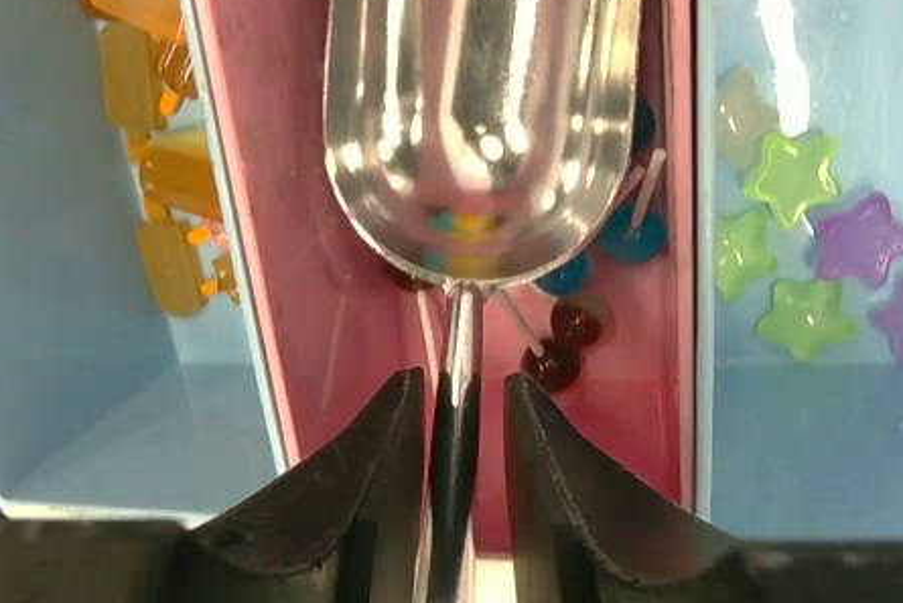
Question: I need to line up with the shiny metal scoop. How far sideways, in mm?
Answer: Something like 4 millimetres to the right.

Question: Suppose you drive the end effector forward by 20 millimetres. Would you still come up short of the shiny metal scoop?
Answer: yes

